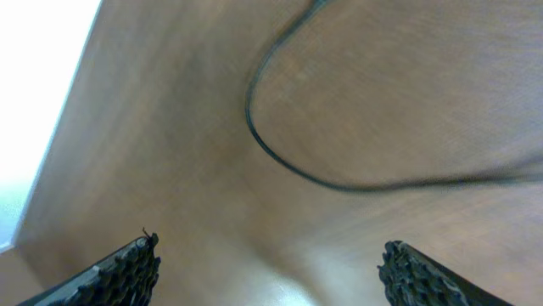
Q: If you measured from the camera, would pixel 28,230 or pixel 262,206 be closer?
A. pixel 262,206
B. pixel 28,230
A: A
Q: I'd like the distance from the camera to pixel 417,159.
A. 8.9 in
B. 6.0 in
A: A
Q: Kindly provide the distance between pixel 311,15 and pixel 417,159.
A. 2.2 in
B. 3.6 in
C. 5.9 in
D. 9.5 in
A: C
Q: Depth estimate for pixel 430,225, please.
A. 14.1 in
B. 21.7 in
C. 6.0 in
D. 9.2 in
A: D
